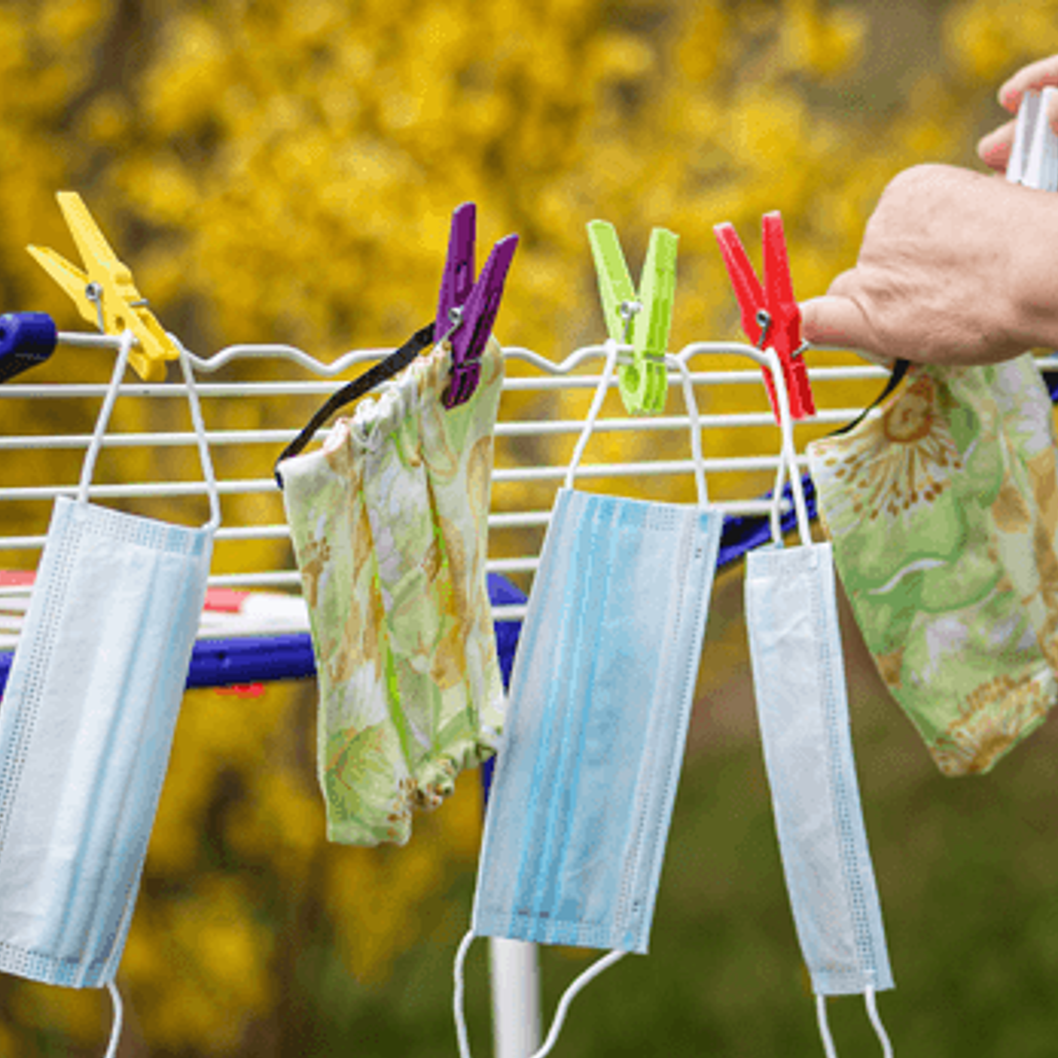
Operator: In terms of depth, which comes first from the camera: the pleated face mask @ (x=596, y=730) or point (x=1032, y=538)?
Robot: the pleated face mask @ (x=596, y=730)
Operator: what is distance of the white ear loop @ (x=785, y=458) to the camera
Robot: 0.801 m
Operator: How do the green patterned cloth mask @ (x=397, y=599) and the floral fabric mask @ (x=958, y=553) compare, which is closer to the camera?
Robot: the green patterned cloth mask
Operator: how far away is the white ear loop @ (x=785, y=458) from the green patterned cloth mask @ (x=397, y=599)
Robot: 0.156 m
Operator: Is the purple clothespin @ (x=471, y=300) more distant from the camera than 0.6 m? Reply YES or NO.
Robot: YES
